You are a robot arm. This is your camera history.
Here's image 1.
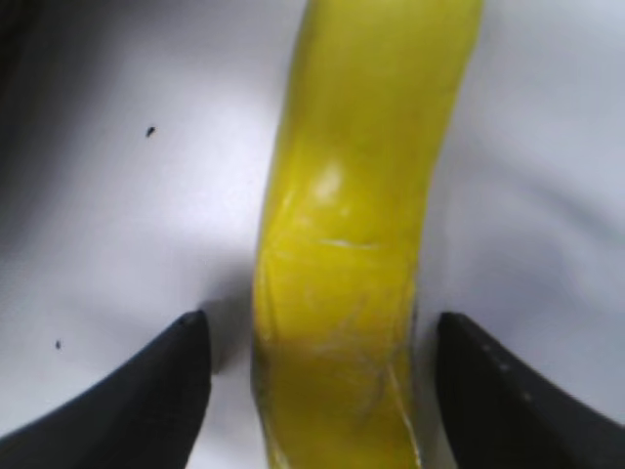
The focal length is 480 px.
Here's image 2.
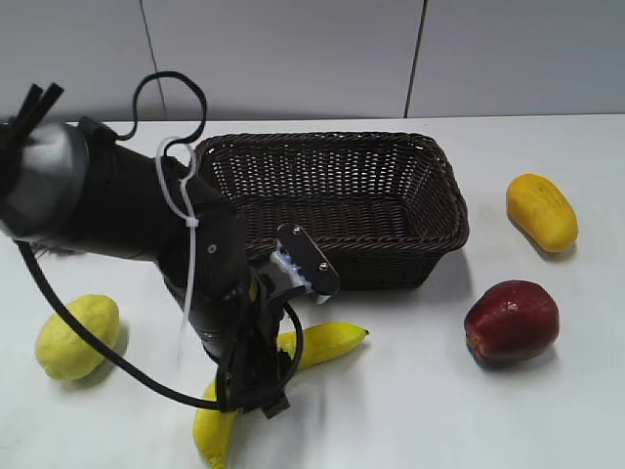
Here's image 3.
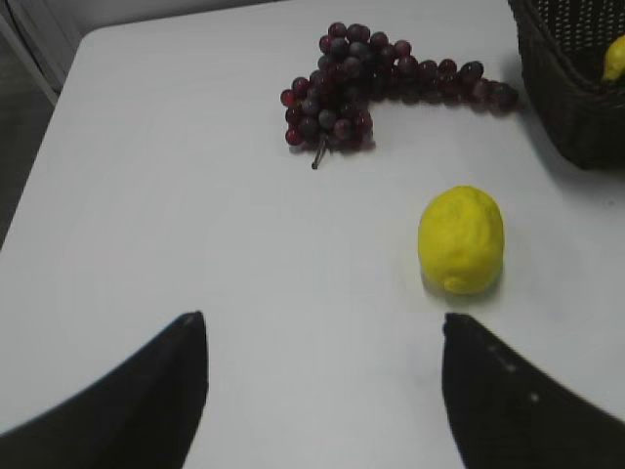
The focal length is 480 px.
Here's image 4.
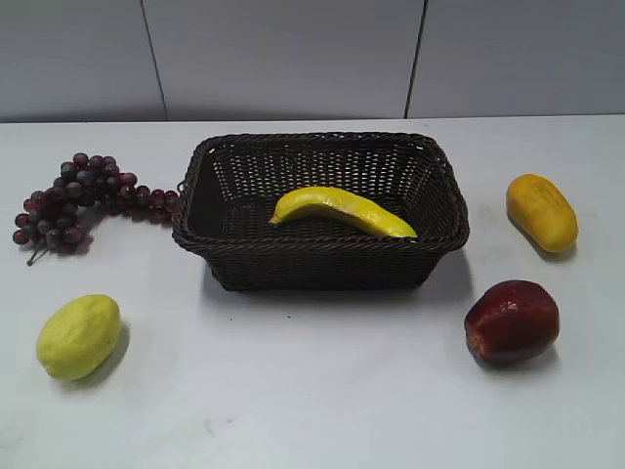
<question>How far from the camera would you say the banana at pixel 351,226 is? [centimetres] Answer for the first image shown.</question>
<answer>9.7 cm.</answer>
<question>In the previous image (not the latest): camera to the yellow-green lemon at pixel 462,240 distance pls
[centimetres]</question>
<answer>33.1 cm.</answer>
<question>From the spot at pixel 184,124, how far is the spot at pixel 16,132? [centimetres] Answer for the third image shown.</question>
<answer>109.9 cm.</answer>
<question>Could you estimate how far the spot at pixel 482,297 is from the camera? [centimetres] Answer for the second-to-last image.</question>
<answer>36.5 cm.</answer>
